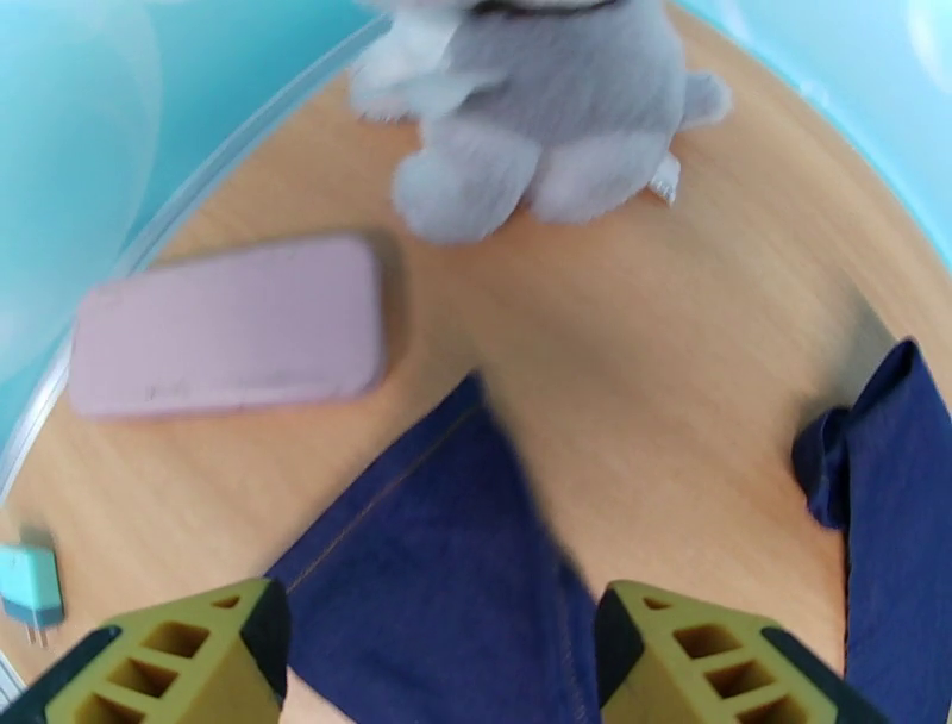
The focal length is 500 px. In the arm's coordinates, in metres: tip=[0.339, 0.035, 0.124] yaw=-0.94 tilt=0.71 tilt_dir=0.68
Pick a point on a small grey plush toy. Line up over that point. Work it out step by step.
Small grey plush toy: pixel (546, 104)
Spot straight below the gripper: (460, 542)
Gap right in the image ≈ 0.029 m
Gap up in the image ≈ 0.147 m
Image right, in the arm's axes = (cos(yaw), sin(yaw)) = (cos(-0.94), sin(-0.94)) = (0.590, -0.808)
Image up, in the arm's axes = (-sin(yaw), cos(yaw)) = (0.808, 0.590)
Move = gap right * image right + gap up * image up = 0.029 * (0.590, -0.808) + 0.147 * (0.808, 0.590) = (0.136, 0.063) m
New position = tip + move = (0.339, 0.035) + (0.136, 0.063) = (0.475, 0.098) m
Distance to move = sqrt(0.136^2 + 0.063^2) = 0.150 m
Lined up to begin with (within 0.02 m)? 0.150 >= 0.02, so no
